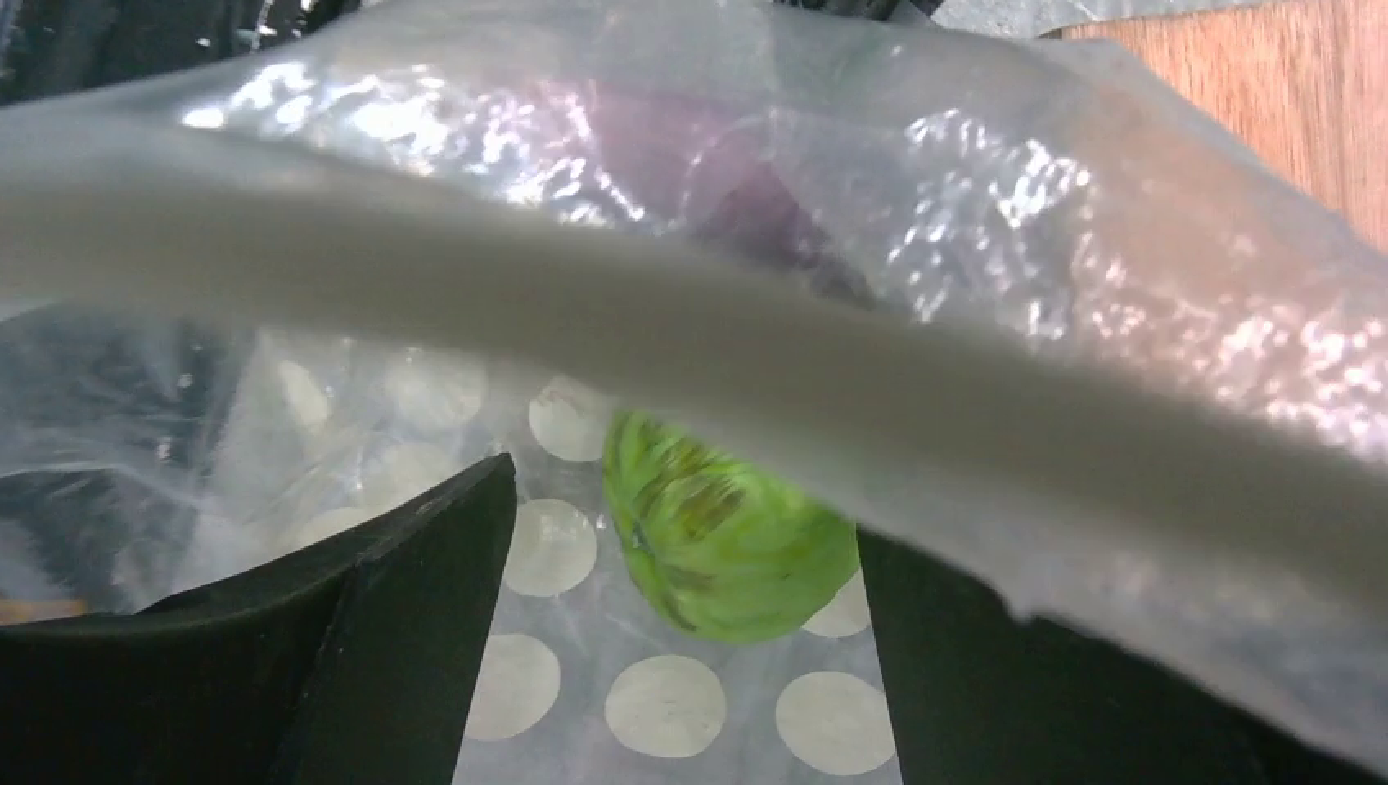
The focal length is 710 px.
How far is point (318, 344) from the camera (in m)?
0.197
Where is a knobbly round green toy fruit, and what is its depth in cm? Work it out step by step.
Position in the image: (739, 551)
Edges: (606, 492), (827, 603)
Span in the image = √((827 − 606)² + (603 − 492)²) = 247 px
Physical span ≈ 5.7 cm
Depth = focal length × physical span ÷ span in the image = 710 × 5.7 ÷ 247 = 16.4 cm
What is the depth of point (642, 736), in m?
0.216
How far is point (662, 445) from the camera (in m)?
0.160
